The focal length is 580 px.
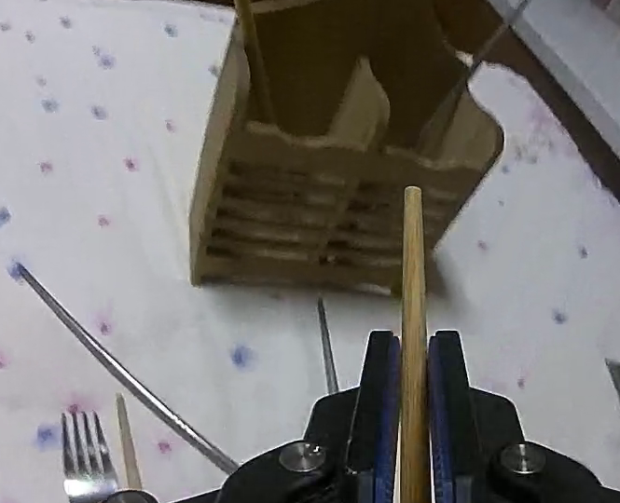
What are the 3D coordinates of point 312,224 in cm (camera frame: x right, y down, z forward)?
(0.1, -1.5, 31.4)

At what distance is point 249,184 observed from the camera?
282mm

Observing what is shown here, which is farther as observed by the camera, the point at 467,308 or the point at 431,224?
the point at 467,308

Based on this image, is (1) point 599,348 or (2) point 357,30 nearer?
(2) point 357,30

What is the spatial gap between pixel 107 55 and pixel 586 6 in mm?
956

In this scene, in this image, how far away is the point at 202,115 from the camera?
43.3cm

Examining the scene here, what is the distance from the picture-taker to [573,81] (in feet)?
2.154

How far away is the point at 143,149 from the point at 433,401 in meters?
0.337

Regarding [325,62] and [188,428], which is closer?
[188,428]

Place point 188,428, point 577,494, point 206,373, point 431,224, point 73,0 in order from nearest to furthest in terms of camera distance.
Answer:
point 577,494 → point 188,428 → point 206,373 → point 431,224 → point 73,0

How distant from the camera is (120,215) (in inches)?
13.64

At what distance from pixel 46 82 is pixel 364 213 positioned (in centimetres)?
27.1

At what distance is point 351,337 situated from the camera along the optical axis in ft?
1.135

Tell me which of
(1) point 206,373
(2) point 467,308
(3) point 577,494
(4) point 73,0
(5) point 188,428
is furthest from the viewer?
(4) point 73,0

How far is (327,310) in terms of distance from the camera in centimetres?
35.3

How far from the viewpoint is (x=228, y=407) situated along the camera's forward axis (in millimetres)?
290

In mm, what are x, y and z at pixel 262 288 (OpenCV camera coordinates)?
(-29, 22, 348)

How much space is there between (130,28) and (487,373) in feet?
1.333

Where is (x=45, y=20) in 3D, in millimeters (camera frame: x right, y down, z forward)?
(-242, -195, 443)

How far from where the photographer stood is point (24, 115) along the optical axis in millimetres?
371

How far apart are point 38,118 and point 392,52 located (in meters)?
0.252

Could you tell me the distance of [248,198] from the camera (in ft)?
0.957

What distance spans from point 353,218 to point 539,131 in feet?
1.252
